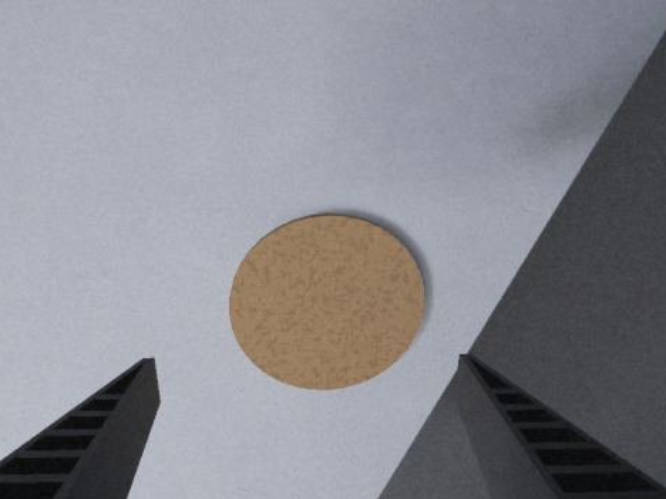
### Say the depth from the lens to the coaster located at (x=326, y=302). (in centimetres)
approx. 25.6 centimetres

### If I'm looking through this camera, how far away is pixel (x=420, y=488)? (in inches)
approx. 51.9 inches

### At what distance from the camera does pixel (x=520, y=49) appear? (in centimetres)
approx. 22.3 centimetres

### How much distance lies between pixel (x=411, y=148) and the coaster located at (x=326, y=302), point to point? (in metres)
approx. 0.090 metres

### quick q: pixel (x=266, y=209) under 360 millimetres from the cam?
yep

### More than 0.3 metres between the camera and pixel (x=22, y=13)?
nope

